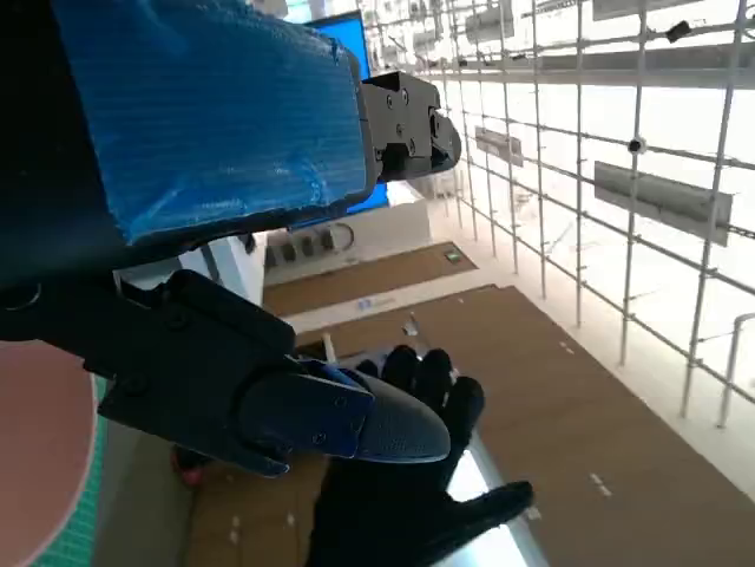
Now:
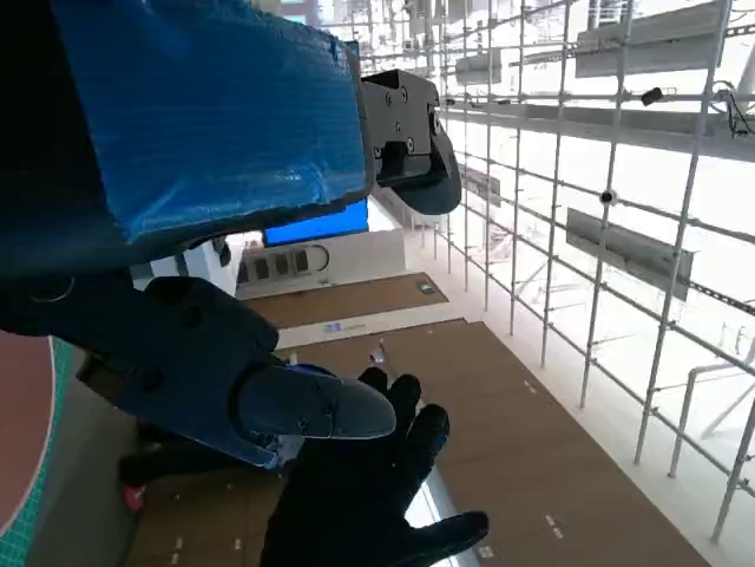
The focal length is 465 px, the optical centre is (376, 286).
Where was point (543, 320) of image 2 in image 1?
[576, 279]
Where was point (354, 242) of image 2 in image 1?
[377, 218]
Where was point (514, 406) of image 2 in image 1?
[552, 368]
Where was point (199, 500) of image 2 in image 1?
[250, 480]
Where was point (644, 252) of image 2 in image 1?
[679, 199]
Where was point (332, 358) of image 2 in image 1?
[365, 336]
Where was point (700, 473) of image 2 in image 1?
[750, 421]
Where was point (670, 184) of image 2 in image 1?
[704, 125]
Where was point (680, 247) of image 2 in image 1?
[717, 190]
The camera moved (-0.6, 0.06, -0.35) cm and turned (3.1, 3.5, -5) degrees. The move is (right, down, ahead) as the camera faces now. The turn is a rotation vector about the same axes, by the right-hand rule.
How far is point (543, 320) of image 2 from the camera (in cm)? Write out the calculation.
Same point in image 1: (576, 279)
Lens distortion: small
With the camera's turn undone = (576, 279) rotated by (-3.1, -3.5, 5) degrees = (542, 320)
Disparity in x = 542 - 543 = -1 px, too small to triangulate
Estimated depth ~ 405.3 cm
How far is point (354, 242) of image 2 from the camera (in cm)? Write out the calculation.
Same point in image 1: (377, 218)
Lens distortion: small
With the camera's turn undone = (377, 218) rotated by (-3.1, -3.5, 5) degrees = (353, 243)
Disparity in x = 353 - 354 = -1 px, too small to triangulate
Estimated depth ~ 494.2 cm
